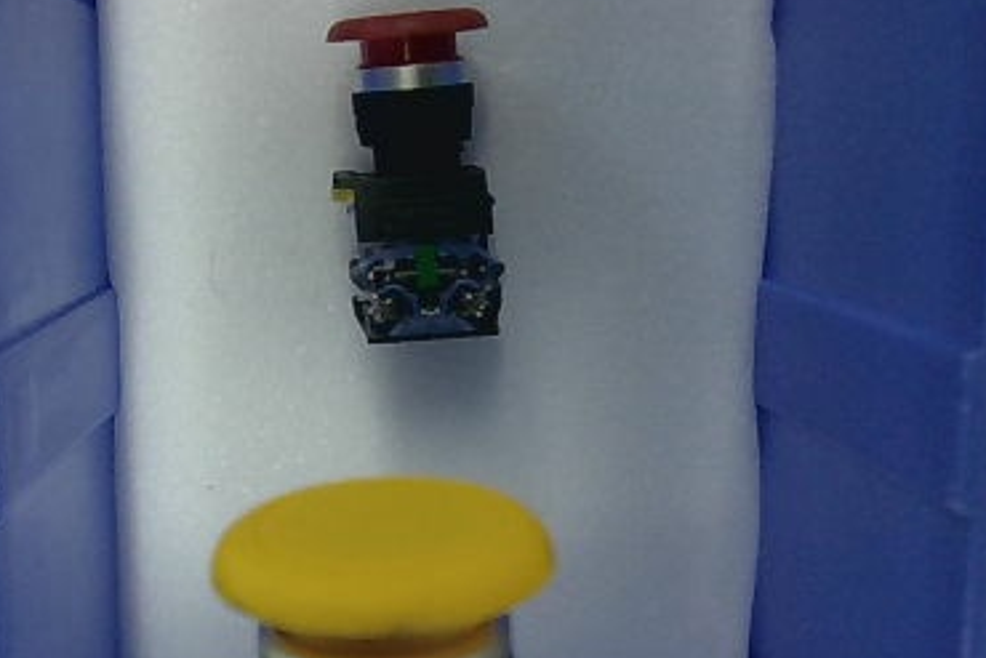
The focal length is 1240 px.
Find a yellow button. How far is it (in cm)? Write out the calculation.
Location: (390, 558)
Edge pixels: (217, 558), (552, 558)
Size in pixels = 552 - 217 = 335 px
Actual size ≈ 3.9 cm
Depth = focal length × actual size / size in pixels = 1240 × 3.9 / 335 = 14.4 cm
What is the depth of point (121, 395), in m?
0.329
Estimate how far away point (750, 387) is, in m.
0.327
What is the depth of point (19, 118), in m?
0.253
